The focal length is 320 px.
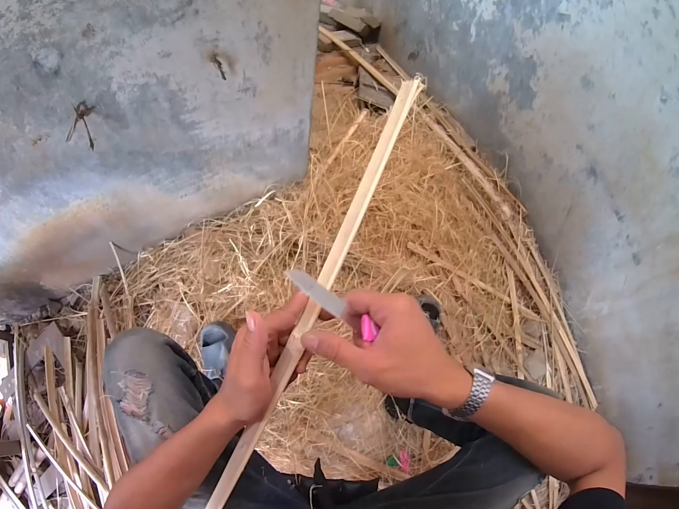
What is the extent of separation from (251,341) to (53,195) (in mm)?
584

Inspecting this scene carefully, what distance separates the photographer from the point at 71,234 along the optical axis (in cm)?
57.0

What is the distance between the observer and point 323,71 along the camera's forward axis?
3.867 feet

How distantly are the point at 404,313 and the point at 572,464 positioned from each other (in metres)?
0.25

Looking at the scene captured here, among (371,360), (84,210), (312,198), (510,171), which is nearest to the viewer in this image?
(371,360)

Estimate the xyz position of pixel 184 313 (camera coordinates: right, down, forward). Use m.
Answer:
(-0.402, 0.151, 0.751)

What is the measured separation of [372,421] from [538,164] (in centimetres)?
92.4

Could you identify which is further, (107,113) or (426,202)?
(426,202)

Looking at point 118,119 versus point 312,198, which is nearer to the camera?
point 118,119

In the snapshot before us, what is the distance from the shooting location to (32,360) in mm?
581

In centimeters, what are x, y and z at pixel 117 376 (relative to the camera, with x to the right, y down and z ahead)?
(-25.6, 13.9, 28.4)

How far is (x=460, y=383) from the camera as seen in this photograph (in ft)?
0.81

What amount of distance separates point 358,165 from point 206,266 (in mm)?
506

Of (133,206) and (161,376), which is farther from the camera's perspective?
(133,206)

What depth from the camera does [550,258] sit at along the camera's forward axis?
0.93 metres

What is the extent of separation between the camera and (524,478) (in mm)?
269

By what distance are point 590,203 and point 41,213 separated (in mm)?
1393

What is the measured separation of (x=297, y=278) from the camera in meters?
0.26

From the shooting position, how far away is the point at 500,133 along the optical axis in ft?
3.15

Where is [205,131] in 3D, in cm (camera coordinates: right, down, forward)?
(-26.4, -25.1, 56.6)

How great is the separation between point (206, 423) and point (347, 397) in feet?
1.76

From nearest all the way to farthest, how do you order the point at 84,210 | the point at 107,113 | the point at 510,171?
the point at 107,113, the point at 84,210, the point at 510,171

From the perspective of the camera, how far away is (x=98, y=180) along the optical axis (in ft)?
1.64
